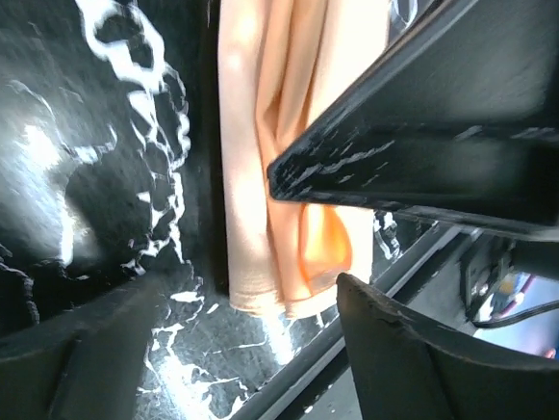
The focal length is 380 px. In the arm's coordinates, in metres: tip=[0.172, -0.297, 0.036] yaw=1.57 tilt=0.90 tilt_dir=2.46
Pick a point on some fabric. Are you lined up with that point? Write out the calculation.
Fabric: at (291, 53)
Spot straight below the gripper: (211, 267)
Gap right in the image ≈ 0.027 m
Gap up in the image ≈ 0.091 m
Image right, in the arm's axes = (cos(yaw), sin(yaw)) = (cos(1.57), sin(1.57)) = (0.001, 1.000)
Image up, in the arm's axes = (-sin(yaw), cos(yaw)) = (-1.000, 0.001)
Move = gap right × image right + gap up × image up = 0.027 × (0.001, 1.000) + 0.091 × (-1.000, 0.001) = (-0.091, 0.027) m
Goal = tip + move = (0.172, -0.297) + (-0.091, 0.027) = (0.081, -0.270) m
Distance to move = √((-0.091)² + 0.027²) = 0.095 m
Lined up (within 0.02 m)? 0.095 ≥ 0.02, so no
